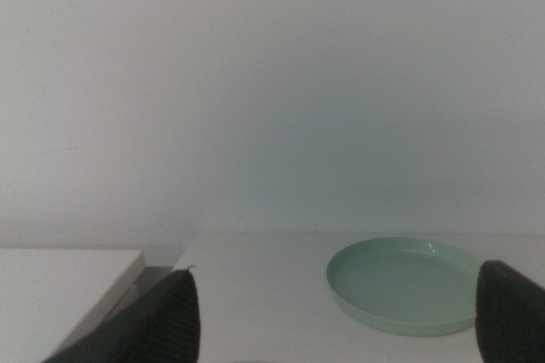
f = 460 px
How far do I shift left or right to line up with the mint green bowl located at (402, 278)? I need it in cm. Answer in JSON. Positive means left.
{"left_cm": -9.0}

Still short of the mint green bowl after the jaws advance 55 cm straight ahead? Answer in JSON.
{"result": false}

